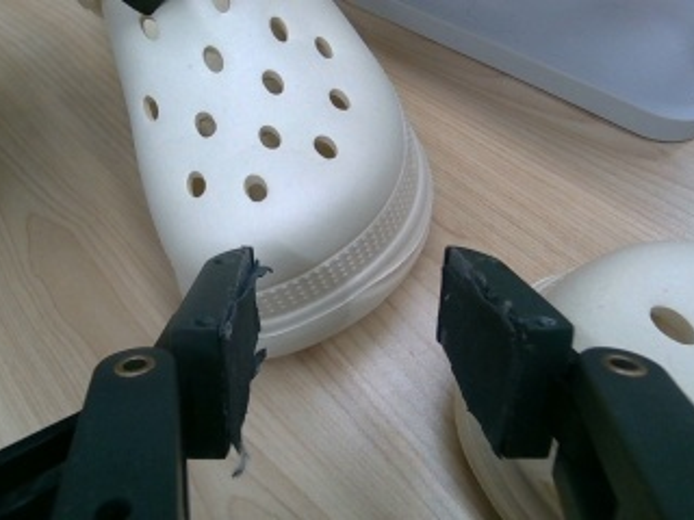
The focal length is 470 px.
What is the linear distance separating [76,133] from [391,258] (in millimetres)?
186

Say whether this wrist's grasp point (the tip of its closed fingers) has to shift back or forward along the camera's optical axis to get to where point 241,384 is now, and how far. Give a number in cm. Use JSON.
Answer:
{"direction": "back", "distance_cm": 3.3}

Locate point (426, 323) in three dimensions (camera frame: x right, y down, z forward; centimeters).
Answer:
(2.9, 2.4, 17.8)

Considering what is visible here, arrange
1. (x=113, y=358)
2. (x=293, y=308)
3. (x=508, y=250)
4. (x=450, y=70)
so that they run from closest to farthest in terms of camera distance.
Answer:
1. (x=113, y=358)
2. (x=293, y=308)
3. (x=508, y=250)
4. (x=450, y=70)

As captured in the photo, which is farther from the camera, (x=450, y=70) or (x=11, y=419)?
(x=450, y=70)

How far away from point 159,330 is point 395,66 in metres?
0.181

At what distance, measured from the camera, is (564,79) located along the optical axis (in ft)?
0.753

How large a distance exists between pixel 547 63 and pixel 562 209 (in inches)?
3.12

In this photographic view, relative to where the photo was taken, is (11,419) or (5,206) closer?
(11,419)

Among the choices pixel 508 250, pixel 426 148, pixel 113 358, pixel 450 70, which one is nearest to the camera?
pixel 113 358

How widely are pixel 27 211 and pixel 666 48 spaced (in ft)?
1.029

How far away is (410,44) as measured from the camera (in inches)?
10.33

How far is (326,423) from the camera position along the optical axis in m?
0.160

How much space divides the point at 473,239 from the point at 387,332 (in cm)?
5.5

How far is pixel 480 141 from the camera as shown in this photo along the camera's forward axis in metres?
0.224

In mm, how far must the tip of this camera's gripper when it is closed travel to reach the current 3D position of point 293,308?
37

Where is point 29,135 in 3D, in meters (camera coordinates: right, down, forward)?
(-0.167, -0.066, 0.235)

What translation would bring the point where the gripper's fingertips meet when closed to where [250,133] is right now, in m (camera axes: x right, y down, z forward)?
(-0.030, -0.045, 0.029)

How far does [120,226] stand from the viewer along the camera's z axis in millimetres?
204

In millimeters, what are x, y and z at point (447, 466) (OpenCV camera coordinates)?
(32, 66, 153)

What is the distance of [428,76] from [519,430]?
0.694 feet

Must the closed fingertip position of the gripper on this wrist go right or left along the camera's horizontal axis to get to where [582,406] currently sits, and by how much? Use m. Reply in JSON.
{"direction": "right", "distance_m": 0.032}

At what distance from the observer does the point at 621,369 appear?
0.229 ft

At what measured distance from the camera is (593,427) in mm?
64

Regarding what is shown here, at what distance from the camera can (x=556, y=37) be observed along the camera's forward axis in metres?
0.245

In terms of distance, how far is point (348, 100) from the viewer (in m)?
0.152
